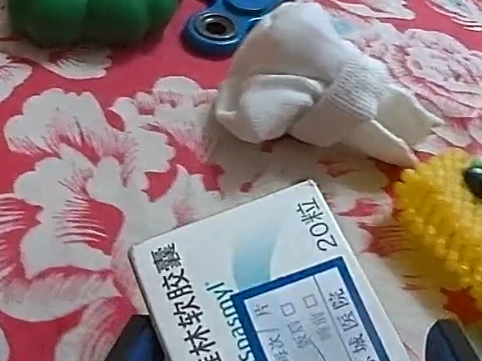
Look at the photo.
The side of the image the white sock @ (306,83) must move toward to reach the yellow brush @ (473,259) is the right.
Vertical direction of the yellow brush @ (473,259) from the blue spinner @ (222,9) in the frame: down
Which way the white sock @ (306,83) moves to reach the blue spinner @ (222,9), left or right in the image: left.
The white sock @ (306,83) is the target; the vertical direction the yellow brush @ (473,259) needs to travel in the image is up.
